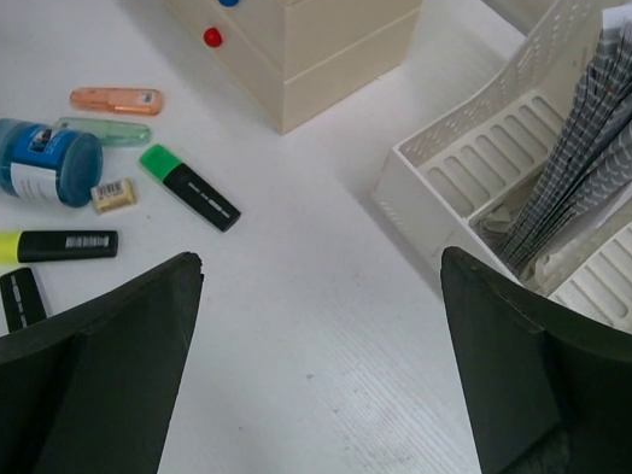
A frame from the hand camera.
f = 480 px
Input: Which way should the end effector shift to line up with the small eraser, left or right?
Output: I'm going with left.
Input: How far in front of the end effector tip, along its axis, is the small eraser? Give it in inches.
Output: 7.3 in or so.
